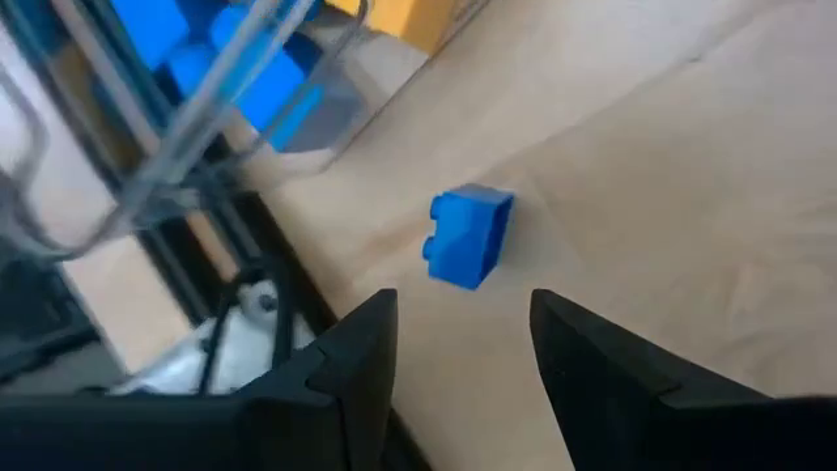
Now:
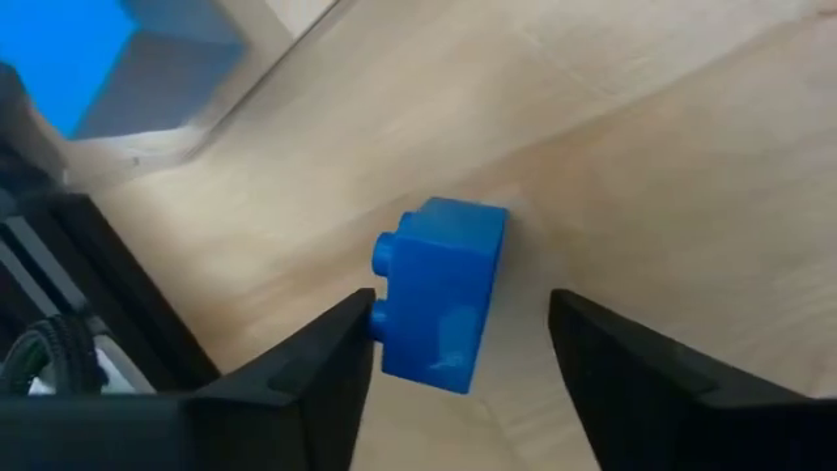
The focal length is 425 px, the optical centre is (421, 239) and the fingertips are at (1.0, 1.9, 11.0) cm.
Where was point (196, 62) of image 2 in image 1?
[338, 110]
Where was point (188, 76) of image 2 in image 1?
[333, 118]
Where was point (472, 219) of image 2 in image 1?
[487, 199]
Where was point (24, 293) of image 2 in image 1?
[218, 257]
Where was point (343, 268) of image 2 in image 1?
[418, 232]
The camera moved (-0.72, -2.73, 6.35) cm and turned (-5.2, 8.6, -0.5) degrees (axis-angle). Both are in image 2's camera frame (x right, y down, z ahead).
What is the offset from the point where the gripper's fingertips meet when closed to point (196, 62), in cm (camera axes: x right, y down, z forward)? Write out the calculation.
Same point in image 1: (338, 110)
Lens distortion: small
Without the rotation = (338, 110) rotated by (5.2, -8.6, 0.5) degrees = (267, 59)
Shift in x = 267 - 196 = 71 px
Pixels from centre = 267 - 421 = -154 px
Depth = (focal length * move right - pixels from centre * move ahead) / shift = (425 * (-0.72) - (-154) * 6.35) / 71 = (-306 - (-977.9)) / 71 = 671.9 / 71 = 9.5 cm
Right of the camera = (x - centre x) * depth / focal length = (196 - 421) * 9.5 / 425 = -5.0 cm
Down from the camera = (y - centre y) * depth / focal length = (62 - 239) * 9.5 / 425 = -4.0 cm
Offset = (right, down, depth) - fingertips = (-5.0, -4.0, 9.5) - (1.0, 1.9, 11.0) = (-6.0, -5.9, -1.5) cm
Between the fingers? no
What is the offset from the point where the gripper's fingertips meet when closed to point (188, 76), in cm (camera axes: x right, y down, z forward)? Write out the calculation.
Same point in image 1: (333, 118)
Lens distortion: small
Without the rotation = (333, 118) rotated by (5.2, -8.6, 0.5) degrees = (261, 67)
Shift in x = 261 - 188 = 73 px
Pixels from centre = 261 - 421 = -160 px
Depth = (focal length * move right - pixels from centre * move ahead) / shift = (425 * (-0.72) - (-160) * 6.35) / 73 = (-306 - (-1016)) / 73 = 710 / 73 = 9.7 cm
Right of the camera = (x - centre x) * depth / focal length = (188 - 421) * 9.7 / 425 = -5.3 cm
Down from the camera = (y - centre y) * depth / focal length = (76 - 239) * 9.7 / 425 = -3.7 cm
Offset = (right, down, depth) - fingertips = (-5.3, -3.7, 9.7) - (1.0, 1.9, 11.0) = (-6.3, -5.6, -1.3) cm
Between the fingers? no
